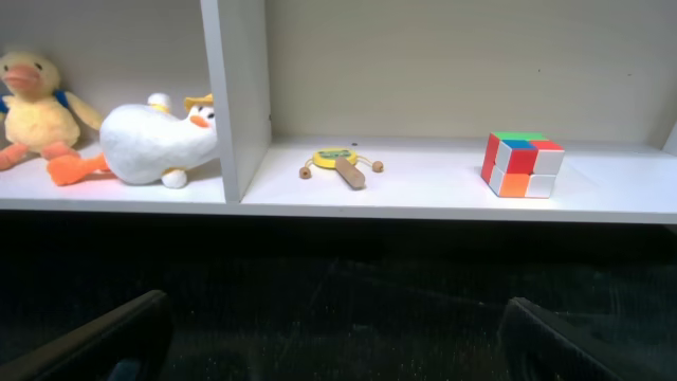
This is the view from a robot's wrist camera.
extra camera distance the yellow duck plush @ (x=38, y=106) compared to the colour cube @ (x=520, y=164) - 56 millimeters.
extra camera distance the small wooden rattle @ (x=341, y=165) compared to the white goose plush @ (x=159, y=143) - 60 millimeters.
the surface at (x=467, y=197) depth from viewpoint - 339 millimeters.
measured distance the small wooden rattle @ (x=341, y=165) to the colour cube @ (x=520, y=164) - 176 millimeters.
more distant: the surface at (x=671, y=246) or the surface at (x=263, y=291) - The surface at (x=671, y=246).
